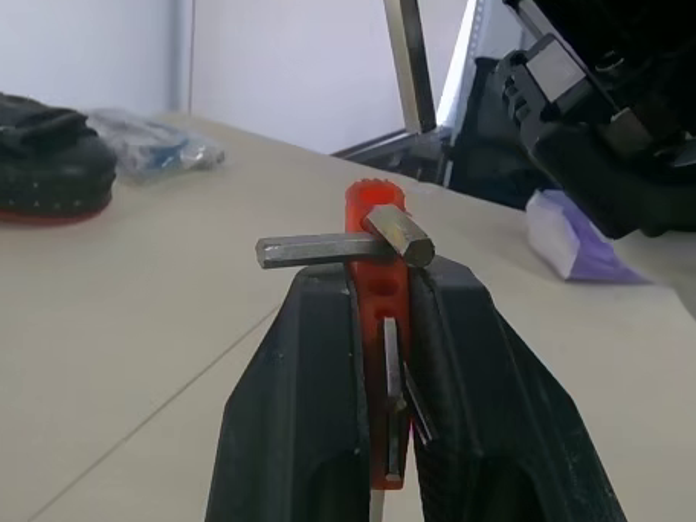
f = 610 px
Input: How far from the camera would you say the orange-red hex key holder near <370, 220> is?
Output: 3.6 in
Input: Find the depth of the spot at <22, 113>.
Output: 20.9 in
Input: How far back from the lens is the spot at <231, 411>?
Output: 2.6 in
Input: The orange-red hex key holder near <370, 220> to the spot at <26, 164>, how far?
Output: 19.6 in
